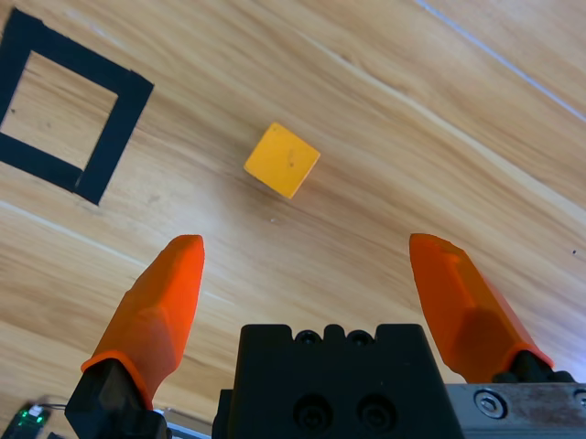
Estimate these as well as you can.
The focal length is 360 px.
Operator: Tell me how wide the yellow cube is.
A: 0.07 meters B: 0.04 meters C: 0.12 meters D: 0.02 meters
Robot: B: 0.04 meters
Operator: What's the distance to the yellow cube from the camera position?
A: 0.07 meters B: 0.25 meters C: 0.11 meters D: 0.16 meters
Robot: B: 0.25 meters
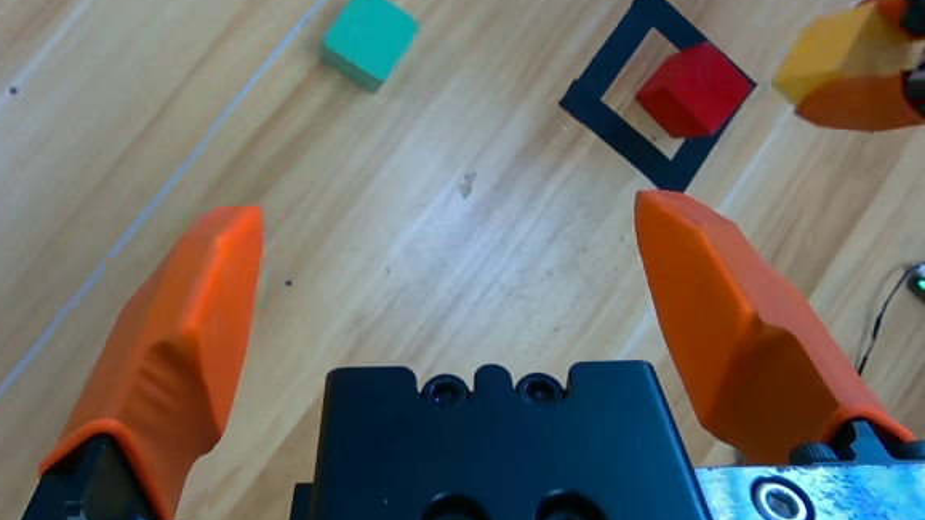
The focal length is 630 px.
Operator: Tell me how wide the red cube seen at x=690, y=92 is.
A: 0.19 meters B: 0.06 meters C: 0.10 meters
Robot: B: 0.06 meters
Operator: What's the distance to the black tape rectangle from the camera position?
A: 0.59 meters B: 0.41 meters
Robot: B: 0.41 meters
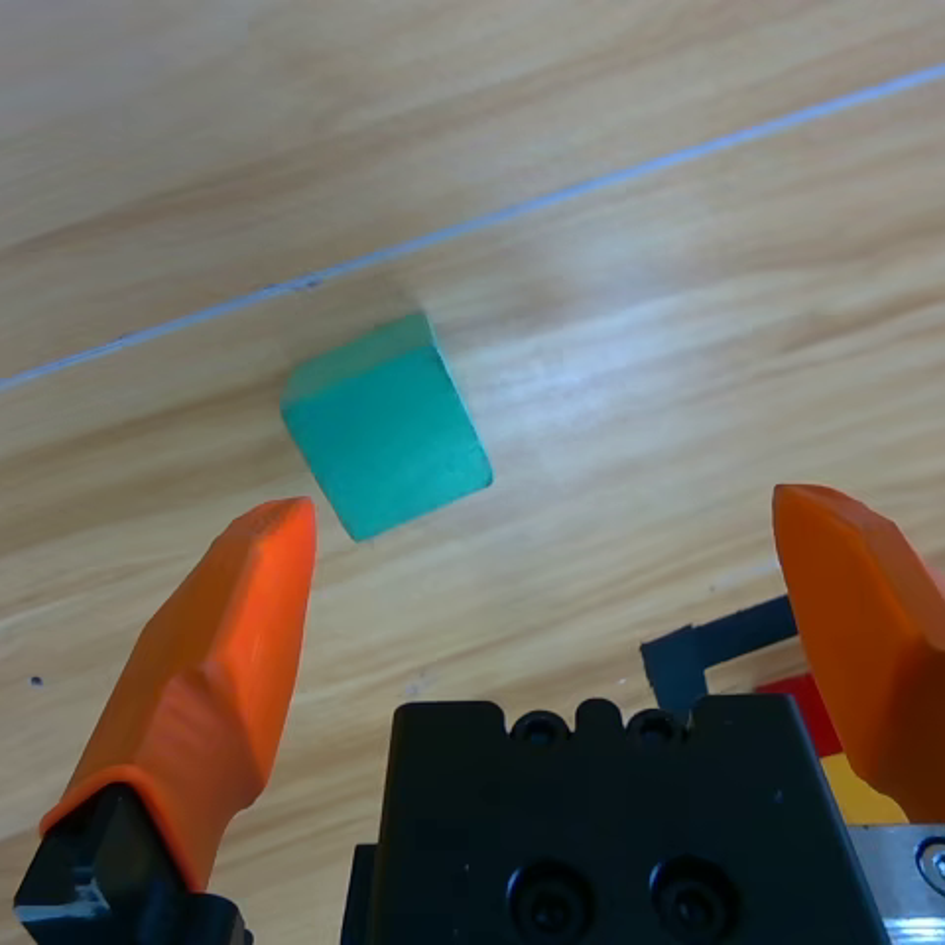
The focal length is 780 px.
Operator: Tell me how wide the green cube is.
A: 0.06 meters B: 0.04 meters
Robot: B: 0.04 meters
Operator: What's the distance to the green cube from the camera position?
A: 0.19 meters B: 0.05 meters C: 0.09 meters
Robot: A: 0.19 meters
